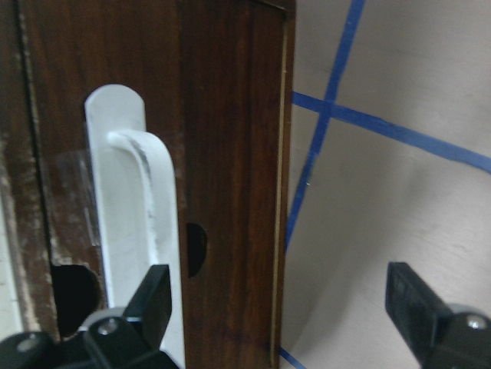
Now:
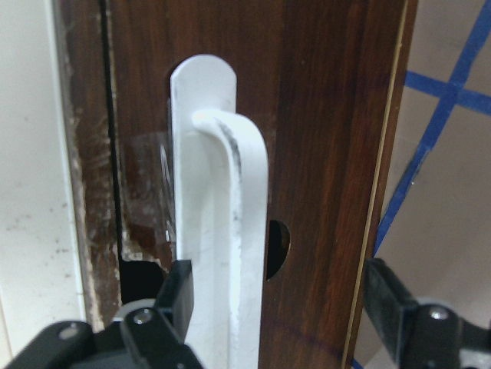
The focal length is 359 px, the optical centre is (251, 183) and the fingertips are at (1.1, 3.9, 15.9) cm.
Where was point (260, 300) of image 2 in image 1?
[181, 294]
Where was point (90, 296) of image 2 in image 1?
[25, 300]
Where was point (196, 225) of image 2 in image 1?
[119, 229]
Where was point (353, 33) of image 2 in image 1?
[243, 63]
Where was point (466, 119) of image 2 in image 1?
[339, 128]
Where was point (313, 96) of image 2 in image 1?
[214, 115]
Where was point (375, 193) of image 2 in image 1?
[280, 195]
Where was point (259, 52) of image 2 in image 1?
[162, 80]
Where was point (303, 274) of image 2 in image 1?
[223, 271]
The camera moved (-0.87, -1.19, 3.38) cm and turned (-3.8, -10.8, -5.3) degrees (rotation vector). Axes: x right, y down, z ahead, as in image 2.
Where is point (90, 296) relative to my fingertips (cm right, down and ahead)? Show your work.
In image 1: (25, 300)
Lens distortion: small
With the camera's turn undone = (25, 300) rotated by (3.8, 10.8, 5.3) degrees = (106, 249)
Parallax in y = 249 - 296 = -47 px
Pixels from centre = 249 - 183 = 66 px
Depth = (focal length * move down - pixels from centre * move ahead) / parallax = (359 * (-1.19) - 66 * 3.38) / (-47) = (-427.21 - 223.08) / (-47) = -650.29 / (-47) = 13.8 cm
Right of the camera = (x - centre x) * depth / focal length = (90 - 251) * 13.8 / 359 = -6.2 cm
Down from the camera = (y - centre y) * depth / focal length = (296 - 183) * 13.8 / 359 = 4.3 cm
Offset = (right, down, depth) - fingertips = (-6.2, 4.3, 13.8) - (1.1, 3.9, 15.9) = (-7.3, 0.4, -2.1) cm
Is that point where the fingertips would close? no
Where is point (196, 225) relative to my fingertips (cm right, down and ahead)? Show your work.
In image 1: (119, 229)
Lens distortion: small
With the camera's turn undone = (119, 229) rotated by (3.8, 10.8, 5.3) degrees = (190, 195)
Parallax in y = 195 - 225 = -30 px
Pixels from centre = 195 - 183 = 12 px
Depth = (focal length * move down - pixels from centre * move ahead) / parallax = (359 * (-1.19) - 12 * 3.38) / (-30) = (-427.21 - 40.56) / (-30) = -467.77 / (-30) = 15.6 cm
Right of the camera = (x - centre x) * depth / focal length = (196 - 251) * 15.6 / 359 = -2.4 cm
Down from the camera = (y - centre y) * depth / focal length = (225 - 183) * 15.6 / 359 = 1.8 cm
Offset = (right, down, depth) - fingertips = (-2.4, 1.8, 15.6) - (1.1, 3.9, 15.9) = (-3.5, -2.1, -0.3) cm
Is that point where the fingertips would close? no
